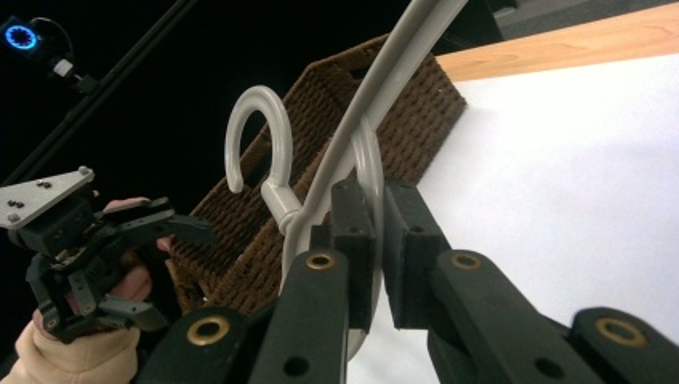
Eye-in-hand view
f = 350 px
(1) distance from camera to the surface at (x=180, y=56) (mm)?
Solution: That's 1036 millimetres.
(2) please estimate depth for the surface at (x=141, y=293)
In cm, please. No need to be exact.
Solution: 31 centimetres, roughly.
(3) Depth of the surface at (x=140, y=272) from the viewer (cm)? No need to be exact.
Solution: It's roughly 30 centimetres from the lens.
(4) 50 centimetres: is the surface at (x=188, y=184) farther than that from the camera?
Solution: Yes
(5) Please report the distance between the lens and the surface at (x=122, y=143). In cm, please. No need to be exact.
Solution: Around 101 centimetres.
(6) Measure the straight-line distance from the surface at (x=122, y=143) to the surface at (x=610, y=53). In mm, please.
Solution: roughly 1126 millimetres
